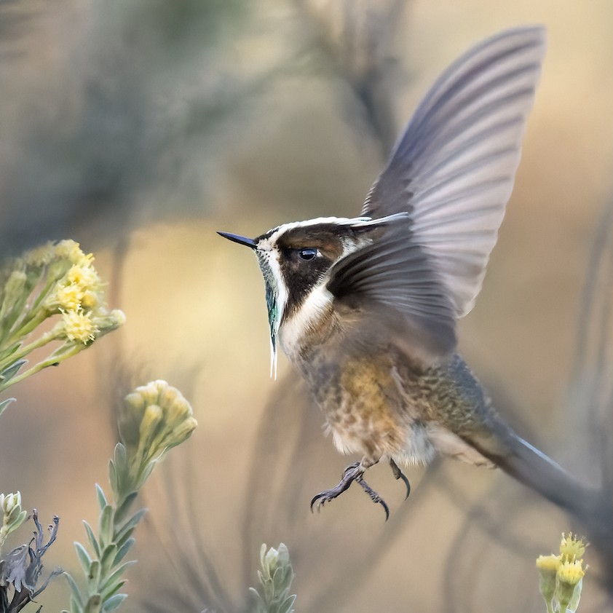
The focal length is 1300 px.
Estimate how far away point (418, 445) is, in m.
0.28
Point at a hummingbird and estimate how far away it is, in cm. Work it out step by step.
Position in the image: (414, 281)
Edge pixels: (369, 494), (484, 40)
Apparent span = sqrt((484 - 369)**2 + (494 - 40)**2) = 468 px
Actual span ~ 9.9 cm
Depth = focal length * actual span / apparent span = 1300 * 9.9 / 468 = 27.5 cm
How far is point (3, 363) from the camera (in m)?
0.18
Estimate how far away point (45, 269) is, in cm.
18.1
